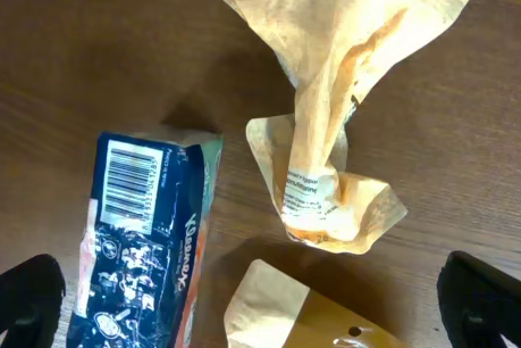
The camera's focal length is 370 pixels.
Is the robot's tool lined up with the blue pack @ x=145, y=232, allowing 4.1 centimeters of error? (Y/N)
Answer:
N
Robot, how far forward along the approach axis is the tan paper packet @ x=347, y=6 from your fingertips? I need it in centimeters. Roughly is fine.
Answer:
13 centimeters
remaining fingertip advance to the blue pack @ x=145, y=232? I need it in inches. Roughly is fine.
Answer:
3 inches
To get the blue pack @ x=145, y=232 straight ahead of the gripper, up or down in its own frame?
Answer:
Down
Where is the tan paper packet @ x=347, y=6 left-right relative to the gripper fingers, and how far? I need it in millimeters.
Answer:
Right: 45 millimeters
